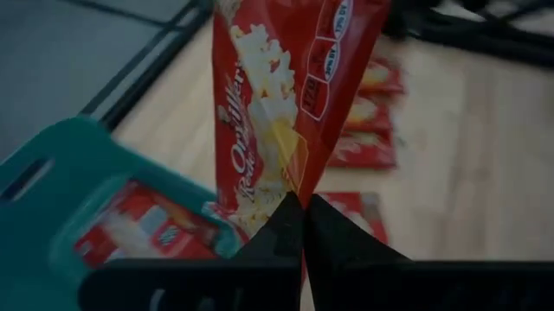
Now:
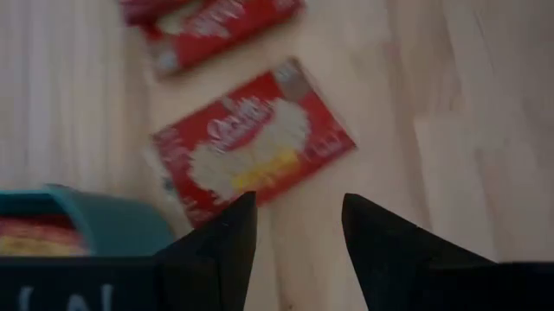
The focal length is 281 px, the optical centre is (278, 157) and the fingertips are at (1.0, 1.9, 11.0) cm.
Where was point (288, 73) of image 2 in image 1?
[370, 201]
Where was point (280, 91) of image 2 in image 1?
[361, 209]
